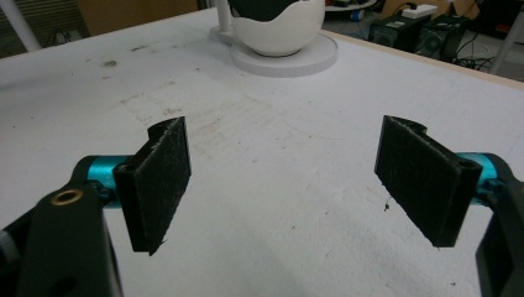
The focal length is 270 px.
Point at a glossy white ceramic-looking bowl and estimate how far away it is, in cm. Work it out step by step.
Pixel: (277, 37)
Edges: (241, 41), (322, 21)
Span in the image = √((322 - 241)² + (41 - 21)²) = 83 px
Real span ≈ 11.6 cm
Distance = focal length × real span / span in the image = 270 × 11.6 / 83 = 37.7 cm
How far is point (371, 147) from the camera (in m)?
0.251
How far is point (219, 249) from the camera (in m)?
0.180
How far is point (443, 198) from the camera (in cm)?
7.4
